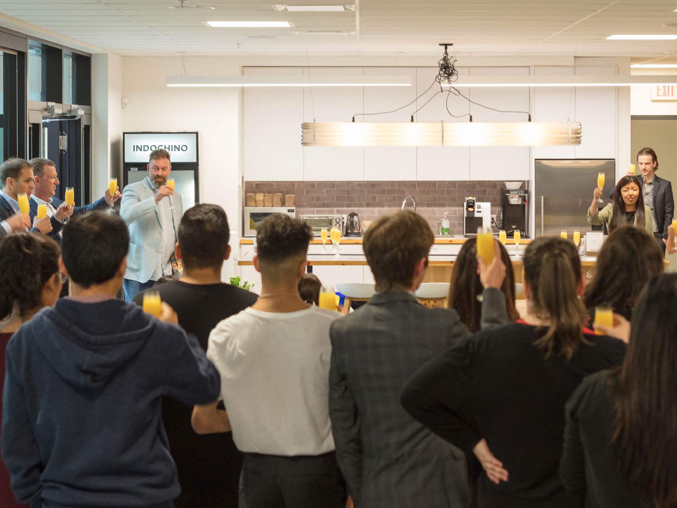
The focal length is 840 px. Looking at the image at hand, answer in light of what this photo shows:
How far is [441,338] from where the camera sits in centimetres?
224

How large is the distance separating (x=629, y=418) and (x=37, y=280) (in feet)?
5.33

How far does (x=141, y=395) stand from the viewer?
2.00 m

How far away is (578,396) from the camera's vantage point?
6.09ft

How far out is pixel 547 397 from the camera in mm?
1975

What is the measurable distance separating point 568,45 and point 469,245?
6.75 m

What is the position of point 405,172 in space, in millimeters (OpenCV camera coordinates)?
(793, -958, 9881)

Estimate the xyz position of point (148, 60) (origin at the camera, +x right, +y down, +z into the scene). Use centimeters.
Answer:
(-219, -224, 983)

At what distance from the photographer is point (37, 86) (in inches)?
341

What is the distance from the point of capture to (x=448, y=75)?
8.18 m

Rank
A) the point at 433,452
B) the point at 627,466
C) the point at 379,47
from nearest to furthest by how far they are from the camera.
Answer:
the point at 627,466 → the point at 433,452 → the point at 379,47

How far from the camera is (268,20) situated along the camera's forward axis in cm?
706

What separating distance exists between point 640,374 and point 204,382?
3.26 ft

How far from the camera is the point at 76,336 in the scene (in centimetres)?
195

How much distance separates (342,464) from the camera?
231 cm

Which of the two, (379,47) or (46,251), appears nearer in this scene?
(46,251)

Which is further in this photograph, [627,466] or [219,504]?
[219,504]

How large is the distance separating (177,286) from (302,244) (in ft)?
1.58

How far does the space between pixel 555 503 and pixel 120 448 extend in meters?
1.06

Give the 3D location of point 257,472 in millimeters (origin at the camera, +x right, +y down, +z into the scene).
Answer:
(-228, 614, 2378)

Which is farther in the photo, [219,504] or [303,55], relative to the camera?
[303,55]

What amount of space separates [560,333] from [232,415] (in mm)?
965

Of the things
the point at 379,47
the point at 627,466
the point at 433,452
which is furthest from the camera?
the point at 379,47
